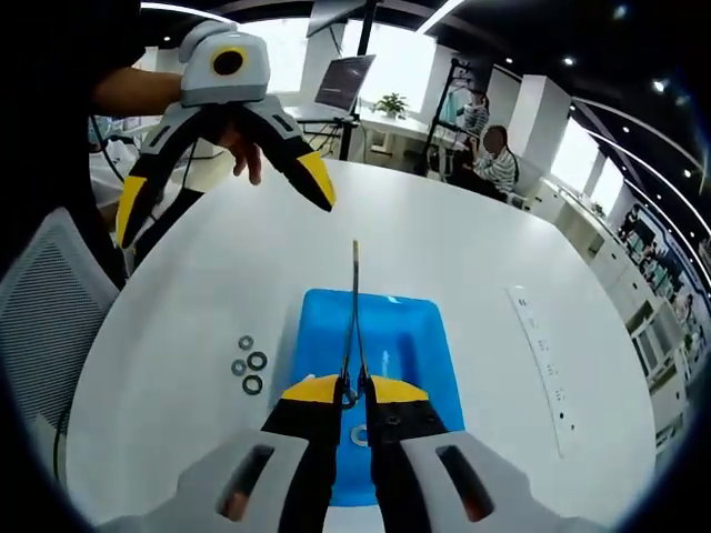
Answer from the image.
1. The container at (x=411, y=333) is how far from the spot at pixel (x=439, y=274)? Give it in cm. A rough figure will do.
That's roughly 13 centimeters.
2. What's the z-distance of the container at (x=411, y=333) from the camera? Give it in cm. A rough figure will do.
23 centimeters, roughly.
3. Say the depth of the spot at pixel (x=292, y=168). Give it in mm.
About 158 millimeters from the camera.
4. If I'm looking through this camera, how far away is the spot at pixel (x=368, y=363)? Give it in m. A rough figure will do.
The spot at pixel (x=368, y=363) sits about 0.21 meters away.
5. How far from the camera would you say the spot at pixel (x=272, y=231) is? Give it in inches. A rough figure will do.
Roughly 13 inches from the viewpoint.
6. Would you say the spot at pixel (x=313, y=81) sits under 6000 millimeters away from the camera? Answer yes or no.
Yes
